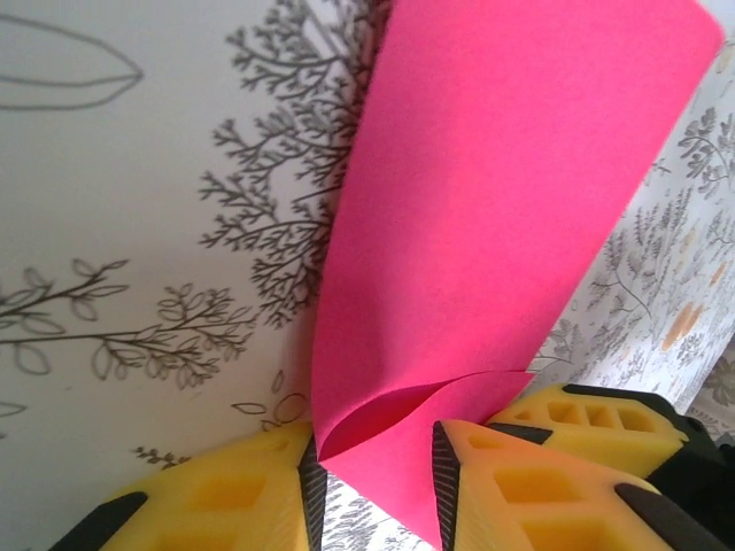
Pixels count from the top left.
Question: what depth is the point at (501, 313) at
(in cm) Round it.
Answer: The depth is 12cm.

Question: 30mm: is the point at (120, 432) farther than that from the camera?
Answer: Yep.

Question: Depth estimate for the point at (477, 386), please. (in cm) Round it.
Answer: I'd estimate 13cm.

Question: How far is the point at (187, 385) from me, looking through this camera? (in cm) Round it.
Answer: 7cm from the camera.

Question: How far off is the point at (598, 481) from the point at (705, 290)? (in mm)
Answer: I'd say 332mm.

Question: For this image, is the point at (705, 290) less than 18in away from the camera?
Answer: Yep.

